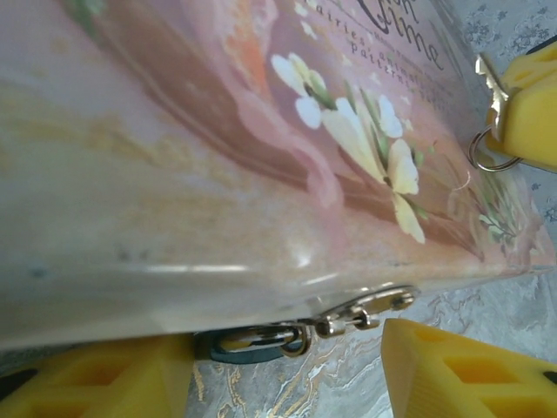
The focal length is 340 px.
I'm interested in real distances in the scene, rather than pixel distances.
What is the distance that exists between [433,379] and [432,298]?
0.195 meters

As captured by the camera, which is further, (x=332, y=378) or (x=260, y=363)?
(x=332, y=378)

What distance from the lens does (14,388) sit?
59 millimetres

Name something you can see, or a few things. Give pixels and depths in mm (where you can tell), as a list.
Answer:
- box [218,174]
- table [348,383]: 156 mm

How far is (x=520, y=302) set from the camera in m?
0.363

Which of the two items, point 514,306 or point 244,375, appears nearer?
point 244,375

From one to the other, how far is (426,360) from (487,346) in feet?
0.054

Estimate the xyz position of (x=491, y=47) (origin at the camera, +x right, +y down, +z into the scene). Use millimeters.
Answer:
(362, -272, 570)

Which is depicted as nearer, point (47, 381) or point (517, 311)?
point (47, 381)

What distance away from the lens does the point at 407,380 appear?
75 mm

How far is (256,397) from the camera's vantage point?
0.402ft

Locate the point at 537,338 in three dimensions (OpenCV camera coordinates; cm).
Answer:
(27.9, 13.8, 36.2)

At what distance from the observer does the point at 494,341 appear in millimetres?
283

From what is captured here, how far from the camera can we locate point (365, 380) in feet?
0.537

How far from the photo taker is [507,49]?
556mm

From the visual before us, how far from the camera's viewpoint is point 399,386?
3.17 inches

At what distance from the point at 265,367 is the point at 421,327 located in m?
0.068

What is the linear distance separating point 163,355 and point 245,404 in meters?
0.060
